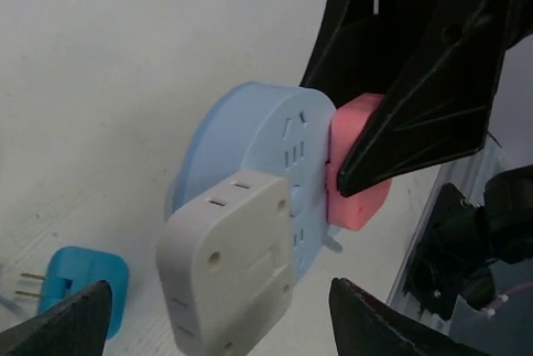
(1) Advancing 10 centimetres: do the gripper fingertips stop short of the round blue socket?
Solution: No.
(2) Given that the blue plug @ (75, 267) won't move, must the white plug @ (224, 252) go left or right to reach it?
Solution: left
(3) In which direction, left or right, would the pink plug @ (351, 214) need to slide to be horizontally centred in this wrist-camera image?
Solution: left
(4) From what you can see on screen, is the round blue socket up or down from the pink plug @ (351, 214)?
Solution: up
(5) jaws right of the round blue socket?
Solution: No.
